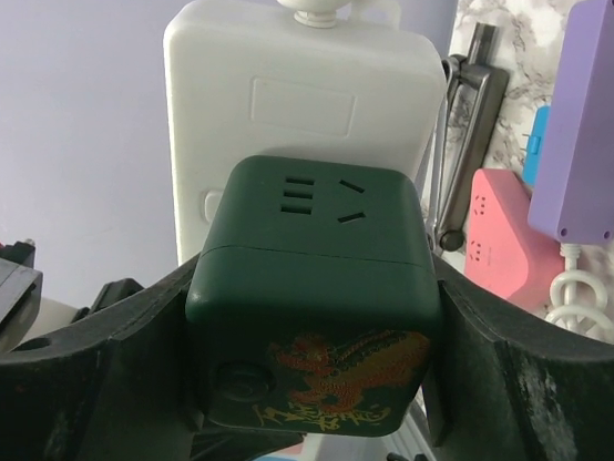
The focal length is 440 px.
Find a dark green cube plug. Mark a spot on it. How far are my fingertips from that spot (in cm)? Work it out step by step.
Where the fingertips would meet: pixel (318, 258), depth ~ 14.9 cm
Dark green cube plug: pixel (315, 311), depth ~ 8.9 cm
Forward = object depth - fingertip depth = 8.9 - 14.9 = -6.0 cm
Right of the fingertips ~ 0.2 cm
Down from the fingertips ~ 0.3 cm
Distance = sqrt(forward**2 + right**2 + down**2) = sqrt((-6.0)**2 + 0.2**2 + 0.3**2) = 6.0 cm
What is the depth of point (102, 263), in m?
0.57
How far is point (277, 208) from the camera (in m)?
0.11
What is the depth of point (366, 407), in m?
0.11
